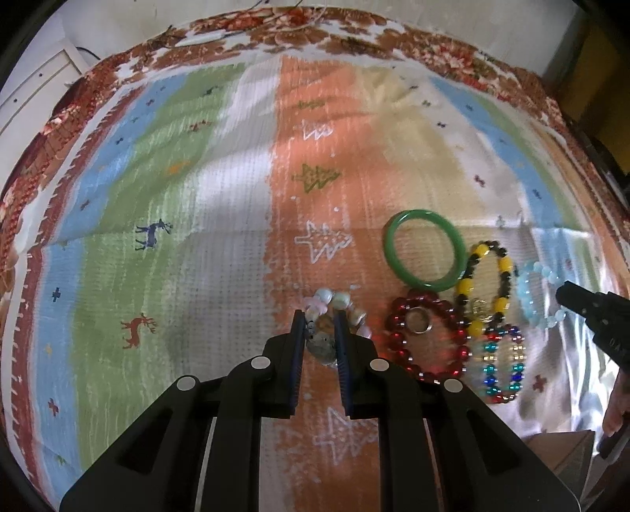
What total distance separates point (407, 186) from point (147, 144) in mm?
308

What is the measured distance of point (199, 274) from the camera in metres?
0.158

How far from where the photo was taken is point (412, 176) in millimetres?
220

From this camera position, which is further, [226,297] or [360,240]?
[360,240]

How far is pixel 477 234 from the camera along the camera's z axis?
19.6cm

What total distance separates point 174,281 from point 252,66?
0.395m

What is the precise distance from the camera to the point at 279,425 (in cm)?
11.8

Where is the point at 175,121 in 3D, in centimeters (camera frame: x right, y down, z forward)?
(-19.2, -18.6, 24.3)

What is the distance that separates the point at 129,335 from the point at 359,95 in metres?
0.390

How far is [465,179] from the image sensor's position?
228 mm

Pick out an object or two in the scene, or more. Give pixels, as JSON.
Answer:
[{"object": "small metal ring", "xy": [418, 319]}, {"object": "green bangle", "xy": [425, 246]}, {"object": "multicolour bead bracelet", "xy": [502, 366]}, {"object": "pastel stone bracelet", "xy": [321, 347]}, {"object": "dark red bead bracelet", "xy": [398, 347]}]

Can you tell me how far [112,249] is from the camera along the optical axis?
157 millimetres

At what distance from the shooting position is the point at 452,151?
9.81 inches

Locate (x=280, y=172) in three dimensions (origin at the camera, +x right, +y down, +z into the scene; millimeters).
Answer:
(-35, -79, 208)

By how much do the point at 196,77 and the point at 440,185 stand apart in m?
0.444

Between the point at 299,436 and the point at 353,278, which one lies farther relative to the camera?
the point at 353,278

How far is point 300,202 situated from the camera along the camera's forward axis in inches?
7.71
